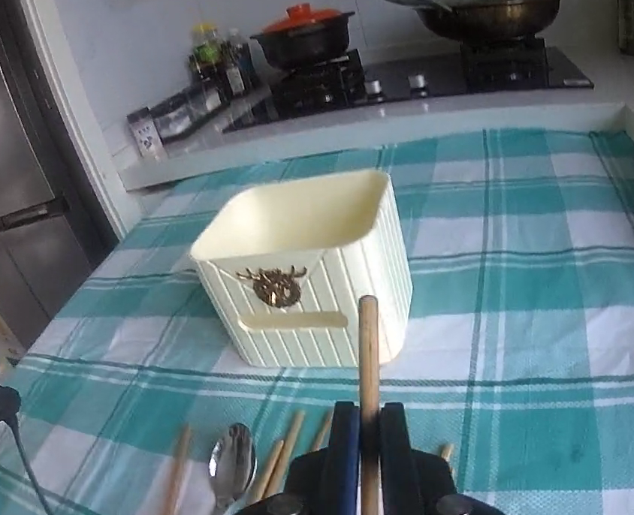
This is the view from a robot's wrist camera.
(1) distance camera pixel (463,70)
A rough figure will do. Tell me briefly.
Solution: Its depth is about 88 cm.
(2) Depth ordering question: pixel (165,54) in front of pixel (249,359) relative to the camera?
Solution: No
(3) So how far is pixel (176,268) from pixel (249,359)? A rough figure will do. Tell me briefly.
Solution: They're about 27 cm apart.
(4) From this vantage point, how far off is pixel (512,247)? A rough figure will do. Tell me briefly.
Solution: Depth: 46 cm.
(5) Estimate the camera's range to pixel (176,268). A rough figure will do. Tell me briefly.
Solution: It's 64 cm away.
